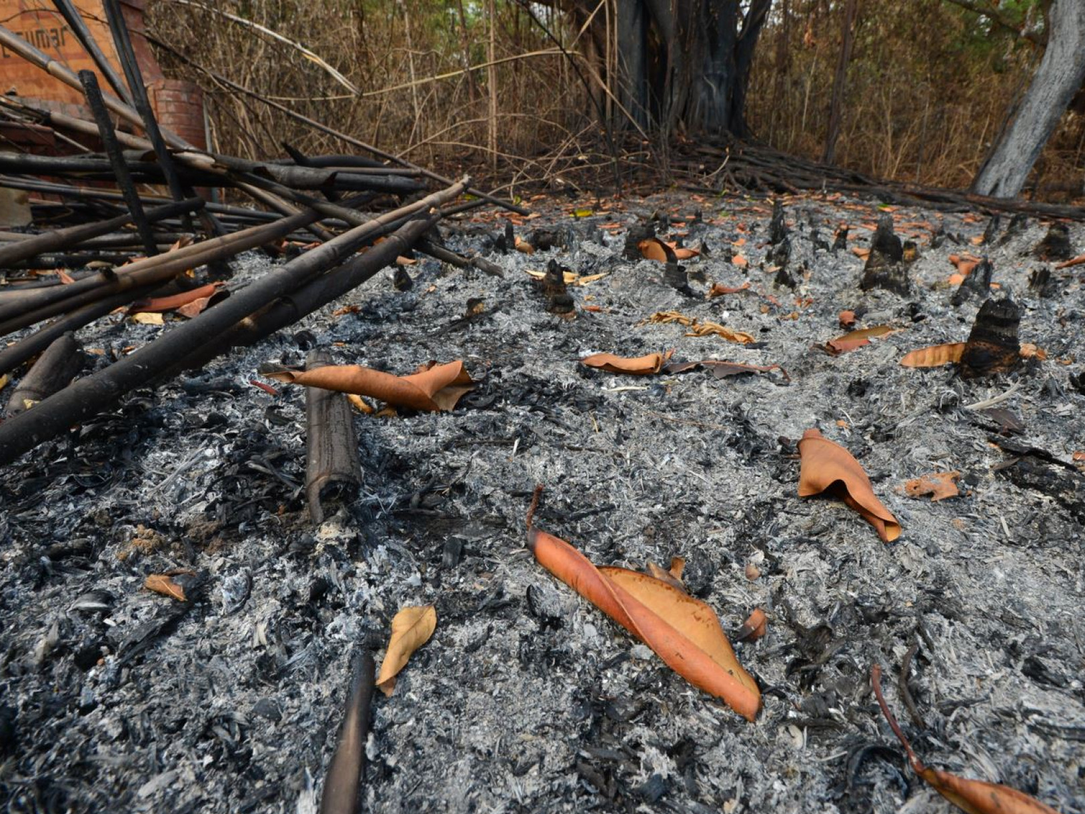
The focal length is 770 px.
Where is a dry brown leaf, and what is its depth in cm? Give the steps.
Position in the image: (655, 619)
Opposite edges: (529, 528), (759, 696)
Size in the image = √((759 − 529)² + (696 − 528)²) = 285 px
Actual size ≈ 15.6 cm
Depth = focal length × actual size / size in the image = 770 × 15.6 / 285 = 42.1 cm
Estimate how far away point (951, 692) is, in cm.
39.0
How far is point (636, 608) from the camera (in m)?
0.421
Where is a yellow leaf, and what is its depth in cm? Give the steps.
Position in the image: (405, 642)
Opposite edges: (380, 689), (425, 606)
Size in the image = √((425 − 380)² + (689 − 606)²) = 94 px
Actual size ≈ 5.1 cm
Depth = focal length × actual size / size in the image = 770 × 5.1 / 94 = 41.8 cm
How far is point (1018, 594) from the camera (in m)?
0.437
